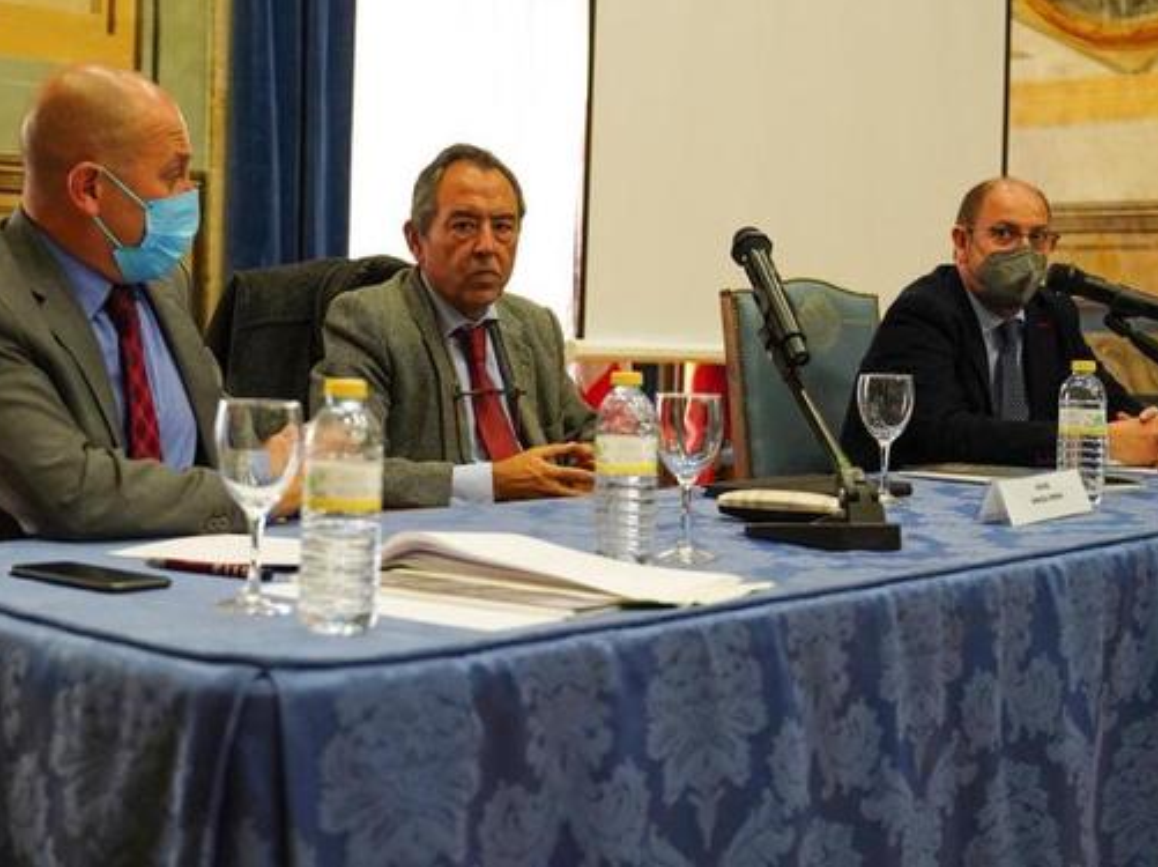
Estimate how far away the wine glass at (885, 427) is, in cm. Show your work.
Opposite edges: (885, 373), (885, 501)
Real span ≈ 17.0 cm
Span in pixels = 501 - 373 = 128 px
Focal length ≈ 2050 px
Distance = focal length · real span / span in pixels = 2050 · 17.0 / 128 = 272.3 cm
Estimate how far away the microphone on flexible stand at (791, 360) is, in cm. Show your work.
Opposite edges: (740, 228), (887, 551)
Real span ≈ 39.7 cm
Span in pixels = √((887 - 740)² + (551 - 228)²) = 355 px
Distance = focal length · real span / span in pixels = 2050 · 39.7 / 355 = 229.3 cm
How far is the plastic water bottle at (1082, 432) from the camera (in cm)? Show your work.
Opposite edges: (1095, 361), (1091, 503)
Real span ≈ 21.2 cm
Span in pixels = √((1095 - 1091)² + (503 - 361)²) = 142 px
Distance = focal length · real span / span in pixels = 2050 · 21.2 / 142 = 306.1 cm
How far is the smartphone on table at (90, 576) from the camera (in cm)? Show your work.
Opposite edges: (13, 565), (163, 589)
Real span ≈ 13.5 cm
Span in pixels = √((163 - 13)² + (589 - 565)²) = 152 px
Distance = focal length · real span / span in pixels = 2050 · 13.5 / 152 = 182.1 cm
